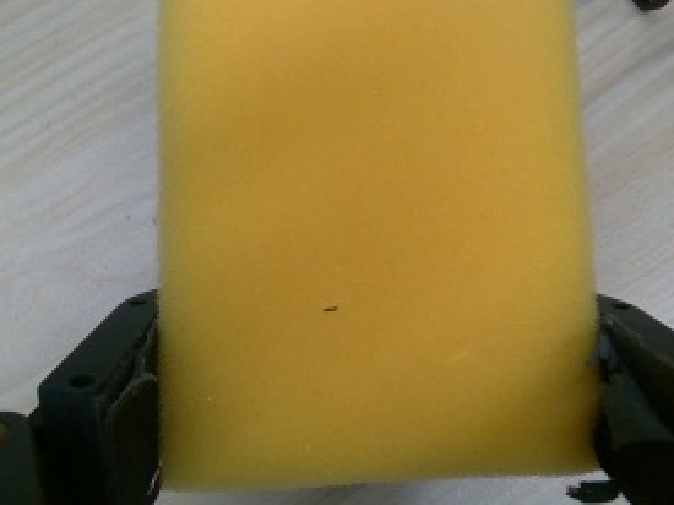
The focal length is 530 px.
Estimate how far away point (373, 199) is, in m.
0.080
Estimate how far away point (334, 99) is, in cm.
8.2
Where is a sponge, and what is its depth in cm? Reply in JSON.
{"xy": [378, 324], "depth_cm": 7.9}
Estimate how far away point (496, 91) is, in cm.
8.2
